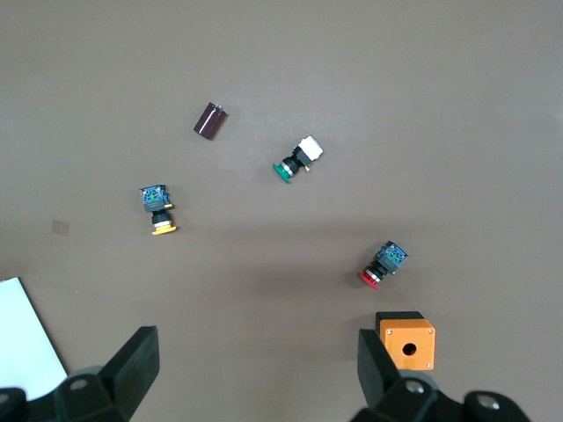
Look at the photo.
Input: How far apart sideways are the gripper tips and the dark cylinder near [214, 114], and in what direction?
a. left: 9.3 cm
b. right: 9.3 cm
Output: a.
Input: How much approach distance remains between the fingertips and the dark cylinder near [214, 114]?
a. 38.4 cm
b. 18.7 cm
c. 9.1 cm
d. 4.4 cm
Output: a.
Input: camera view, up or down, to get the fingers pointed at the dark cylinder near [214, 114]
a. down
b. up
Output: b.
